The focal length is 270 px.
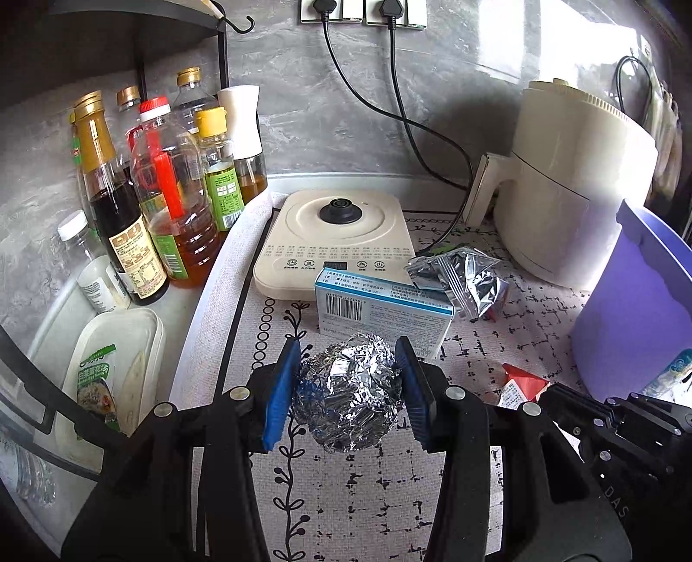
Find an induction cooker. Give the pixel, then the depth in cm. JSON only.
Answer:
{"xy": [337, 234], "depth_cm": 31.4}

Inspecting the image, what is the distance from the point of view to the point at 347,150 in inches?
15.12

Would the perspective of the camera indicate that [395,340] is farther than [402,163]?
No

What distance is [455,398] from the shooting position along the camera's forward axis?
7.4cm

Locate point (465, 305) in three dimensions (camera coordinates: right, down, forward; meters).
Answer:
(0.091, 0.021, 0.186)

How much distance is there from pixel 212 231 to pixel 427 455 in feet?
0.99

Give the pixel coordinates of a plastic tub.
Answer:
[117, 368]

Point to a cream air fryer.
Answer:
[571, 195]

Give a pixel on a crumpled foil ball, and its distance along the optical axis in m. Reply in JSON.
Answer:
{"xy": [350, 389], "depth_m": 0.084}

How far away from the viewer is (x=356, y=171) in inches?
16.09

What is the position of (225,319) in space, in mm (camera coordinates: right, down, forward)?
(-119, 42, 244)

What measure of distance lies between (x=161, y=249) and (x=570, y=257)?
48.3 cm

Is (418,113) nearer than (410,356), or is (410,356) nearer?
(410,356)

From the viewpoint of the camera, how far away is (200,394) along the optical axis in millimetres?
180

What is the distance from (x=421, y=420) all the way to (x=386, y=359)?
0.096 ft

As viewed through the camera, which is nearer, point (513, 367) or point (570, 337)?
point (513, 367)

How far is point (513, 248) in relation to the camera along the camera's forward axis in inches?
12.24

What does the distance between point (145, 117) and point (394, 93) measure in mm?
328

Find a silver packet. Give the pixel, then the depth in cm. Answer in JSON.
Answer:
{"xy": [463, 277], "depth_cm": 17.1}

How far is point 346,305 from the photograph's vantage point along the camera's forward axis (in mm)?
201

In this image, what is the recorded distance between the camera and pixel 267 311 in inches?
10.18

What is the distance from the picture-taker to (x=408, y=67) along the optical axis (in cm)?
29.2
